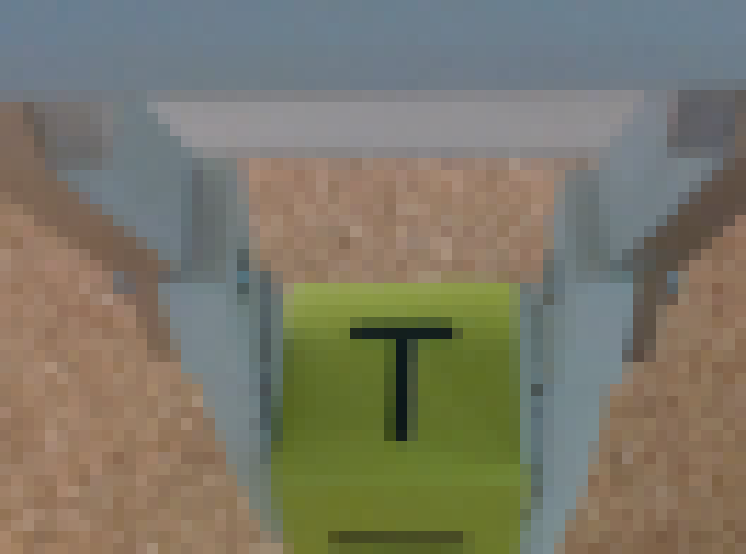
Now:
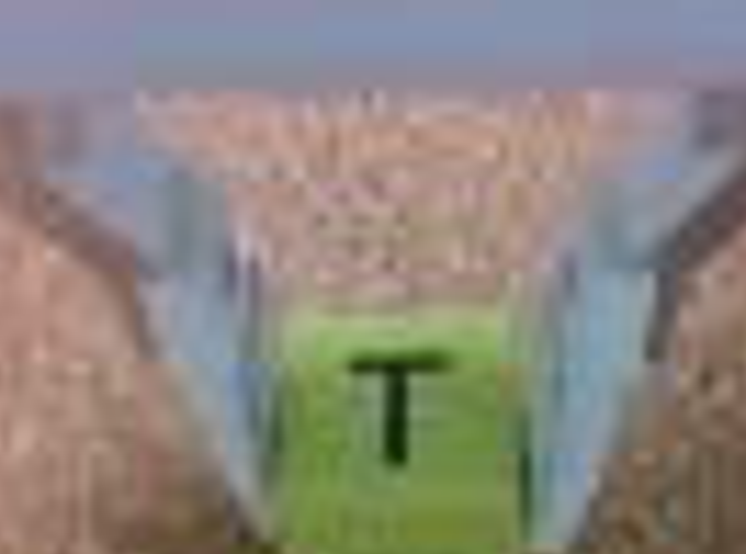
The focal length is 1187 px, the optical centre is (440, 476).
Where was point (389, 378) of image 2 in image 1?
moved
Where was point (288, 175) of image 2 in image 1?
hidden
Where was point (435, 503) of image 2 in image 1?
moved
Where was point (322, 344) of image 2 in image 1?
moved
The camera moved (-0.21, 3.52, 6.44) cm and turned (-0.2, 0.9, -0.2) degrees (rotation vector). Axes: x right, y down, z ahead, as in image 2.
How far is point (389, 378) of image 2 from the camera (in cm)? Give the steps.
In image 1: it moved, so can't triangulate
Depth ≈ 17.1 cm
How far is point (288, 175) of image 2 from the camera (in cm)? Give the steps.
In image 1: hidden, so can't triangulate
Depth ≈ 24.3 cm
